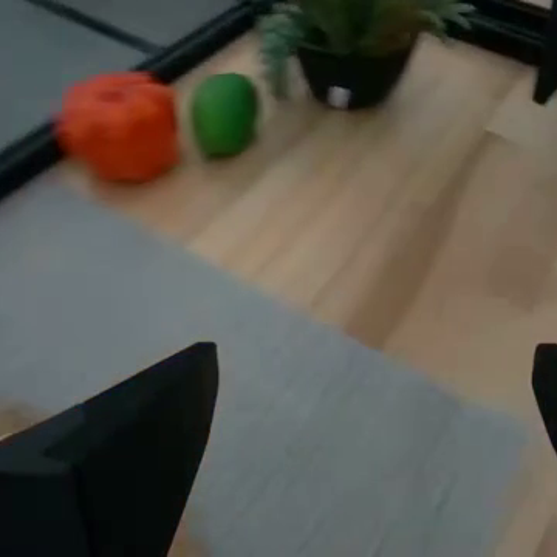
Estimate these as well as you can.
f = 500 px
Question: How far would my fingertips travel in a straight line to get to the fruit at (226, 98)? (Unit: centimeters) Roughly is fine. Return JSON.
Answer: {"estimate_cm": 30}

Question: How far is the grey placemat at (359, 466) from where the fingertips are? (Unit: centimeters) Roughly is fine. Return JSON.
Answer: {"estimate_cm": 15}

